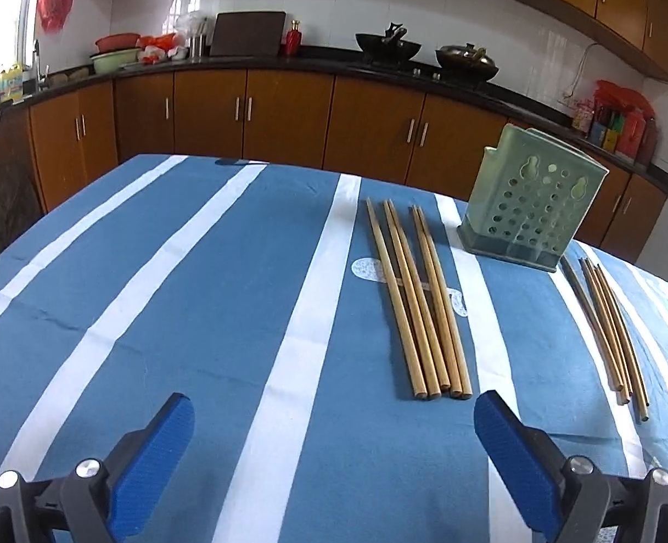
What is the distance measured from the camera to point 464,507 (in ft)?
0.42

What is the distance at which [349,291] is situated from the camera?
0.828ft

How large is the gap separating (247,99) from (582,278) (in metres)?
1.41

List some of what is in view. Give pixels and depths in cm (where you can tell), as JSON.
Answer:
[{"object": "countertop bottles", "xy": [612, 126]}, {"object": "green holder", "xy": [530, 203], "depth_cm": 29.4}]

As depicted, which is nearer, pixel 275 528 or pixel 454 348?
pixel 275 528

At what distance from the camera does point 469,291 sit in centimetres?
27.8

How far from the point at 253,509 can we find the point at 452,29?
82.08 inches

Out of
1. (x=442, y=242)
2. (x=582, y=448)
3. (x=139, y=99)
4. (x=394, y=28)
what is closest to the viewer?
(x=582, y=448)

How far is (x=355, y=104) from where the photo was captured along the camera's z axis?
1282 millimetres

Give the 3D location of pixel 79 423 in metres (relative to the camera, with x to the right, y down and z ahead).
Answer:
(-0.139, 0.078, 0.130)

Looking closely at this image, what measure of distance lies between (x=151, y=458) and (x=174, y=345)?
0.12m

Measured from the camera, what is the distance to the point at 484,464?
5.86 inches

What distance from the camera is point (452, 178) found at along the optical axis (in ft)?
4.62

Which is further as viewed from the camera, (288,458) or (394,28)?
(394,28)

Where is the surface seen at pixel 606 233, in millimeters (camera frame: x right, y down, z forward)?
(1474, -248, 1383)

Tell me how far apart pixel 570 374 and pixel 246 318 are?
0.25 m

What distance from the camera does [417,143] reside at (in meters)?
1.35

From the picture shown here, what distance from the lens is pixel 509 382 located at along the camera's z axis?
199 mm
